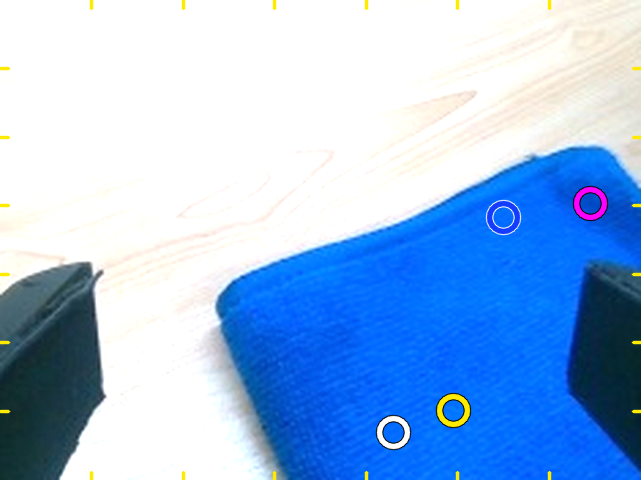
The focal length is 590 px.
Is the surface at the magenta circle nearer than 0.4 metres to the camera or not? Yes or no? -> Yes
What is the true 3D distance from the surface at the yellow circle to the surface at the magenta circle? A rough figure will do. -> They're about 0.09 metres apart.
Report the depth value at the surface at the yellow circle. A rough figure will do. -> Close to 0.16 metres.
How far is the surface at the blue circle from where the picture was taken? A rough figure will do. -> The depth is 0.20 metres.
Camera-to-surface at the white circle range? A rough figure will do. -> It's about 0.15 metres away.
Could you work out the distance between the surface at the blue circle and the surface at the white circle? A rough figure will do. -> ~0.08 metres
